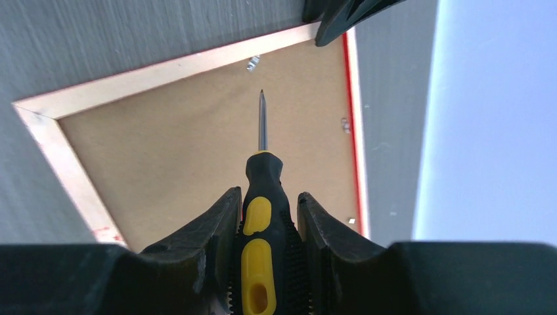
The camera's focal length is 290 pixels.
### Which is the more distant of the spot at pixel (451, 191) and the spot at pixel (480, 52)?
I'd go with the spot at pixel (451, 191).

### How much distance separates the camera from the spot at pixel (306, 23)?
That's 0.308 meters.

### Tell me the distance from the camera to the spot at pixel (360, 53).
Somewhere near 0.387 meters.

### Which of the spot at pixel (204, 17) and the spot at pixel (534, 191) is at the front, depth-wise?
The spot at pixel (204, 17), I think.

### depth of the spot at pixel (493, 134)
Close to 0.510 meters.

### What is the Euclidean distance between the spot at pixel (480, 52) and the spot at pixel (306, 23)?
I'd say 0.365 meters.

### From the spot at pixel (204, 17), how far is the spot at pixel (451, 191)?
Roughly 0.599 meters.

